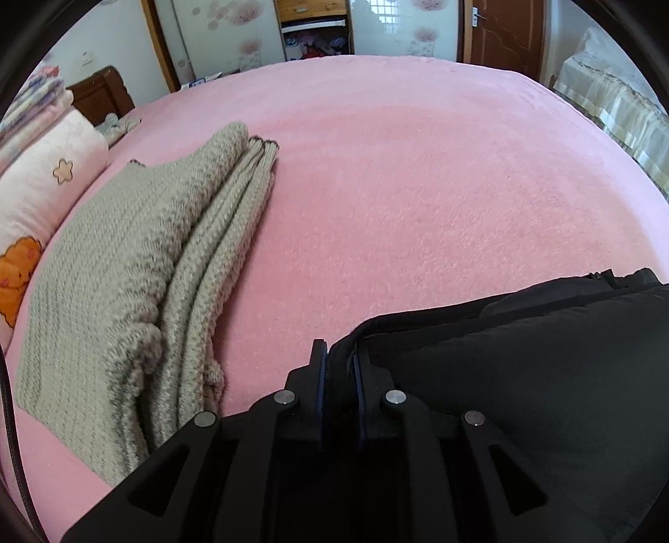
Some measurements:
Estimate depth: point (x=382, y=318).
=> about 12 centimeters
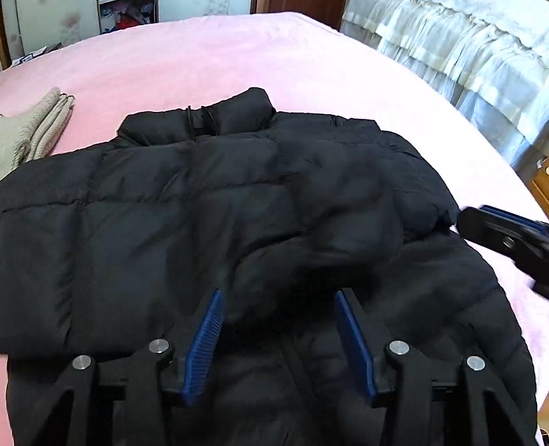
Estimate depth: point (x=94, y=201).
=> about 18 centimeters
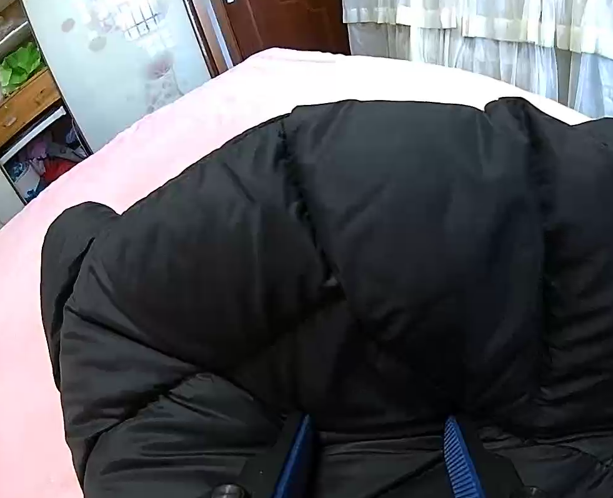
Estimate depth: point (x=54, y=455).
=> about 28 centimeters
